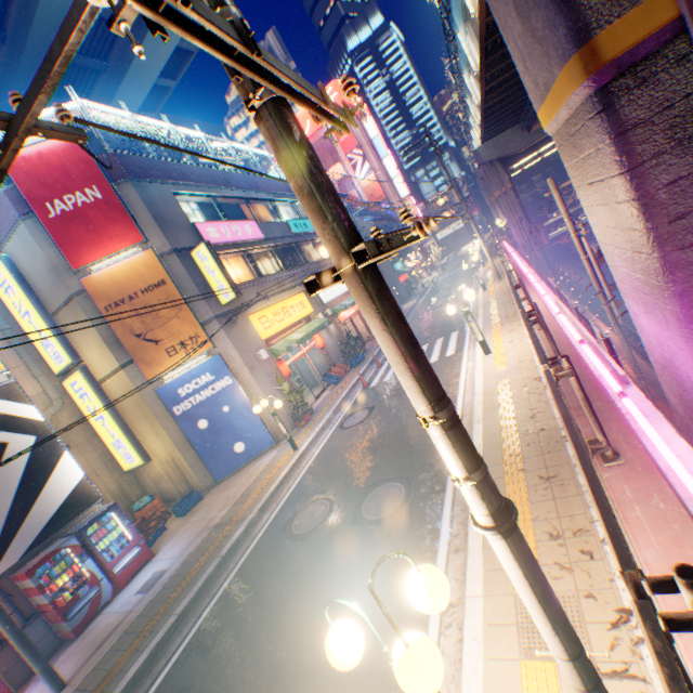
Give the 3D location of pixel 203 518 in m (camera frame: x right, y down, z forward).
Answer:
(-4.68, 5.60, 11.30)

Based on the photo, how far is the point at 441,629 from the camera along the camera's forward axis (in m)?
4.35

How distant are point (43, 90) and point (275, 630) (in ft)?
23.9

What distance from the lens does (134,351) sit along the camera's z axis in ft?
41.9

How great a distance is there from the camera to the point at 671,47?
376 cm

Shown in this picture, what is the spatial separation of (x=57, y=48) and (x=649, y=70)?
5577 millimetres

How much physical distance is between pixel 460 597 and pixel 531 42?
7780mm

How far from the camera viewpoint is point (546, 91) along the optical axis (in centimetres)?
532

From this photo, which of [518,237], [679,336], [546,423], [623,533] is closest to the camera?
[623,533]

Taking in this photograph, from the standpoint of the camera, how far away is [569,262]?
149 feet

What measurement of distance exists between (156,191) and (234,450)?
35.8 ft

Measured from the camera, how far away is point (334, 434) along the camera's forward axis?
12594 millimetres

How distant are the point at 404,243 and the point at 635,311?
651cm

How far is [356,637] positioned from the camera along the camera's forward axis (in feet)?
8.12

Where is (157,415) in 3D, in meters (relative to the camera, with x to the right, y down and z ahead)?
(-7.16, 2.60, 13.12)

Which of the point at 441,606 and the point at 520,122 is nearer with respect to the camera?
the point at 441,606

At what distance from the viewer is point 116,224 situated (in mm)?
12727

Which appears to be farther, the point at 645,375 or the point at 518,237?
the point at 518,237

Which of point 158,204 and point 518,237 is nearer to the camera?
point 158,204

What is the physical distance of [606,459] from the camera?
379cm

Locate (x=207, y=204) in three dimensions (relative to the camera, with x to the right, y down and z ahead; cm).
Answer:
(-698, -715, 1739)

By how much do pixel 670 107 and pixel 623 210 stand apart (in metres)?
1.21

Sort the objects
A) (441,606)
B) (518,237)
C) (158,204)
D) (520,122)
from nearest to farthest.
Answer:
(441,606), (158,204), (520,122), (518,237)
